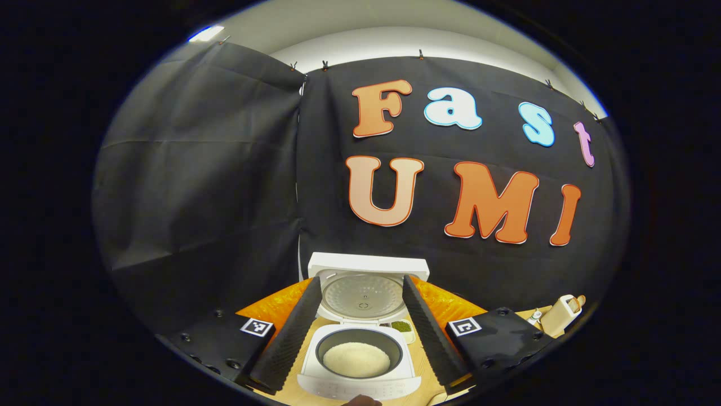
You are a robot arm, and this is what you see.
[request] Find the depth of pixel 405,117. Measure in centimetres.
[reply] It's 65.3 centimetres away.
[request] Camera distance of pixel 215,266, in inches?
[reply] It's roughly 18.5 inches from the lens.
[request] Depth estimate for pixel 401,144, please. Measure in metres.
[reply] The camera is 0.668 metres from pixel 401,144.
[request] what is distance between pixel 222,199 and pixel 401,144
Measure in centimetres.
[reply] About 72.1 centimetres.
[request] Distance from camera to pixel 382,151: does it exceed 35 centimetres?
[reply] Yes
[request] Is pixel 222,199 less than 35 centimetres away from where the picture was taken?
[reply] No
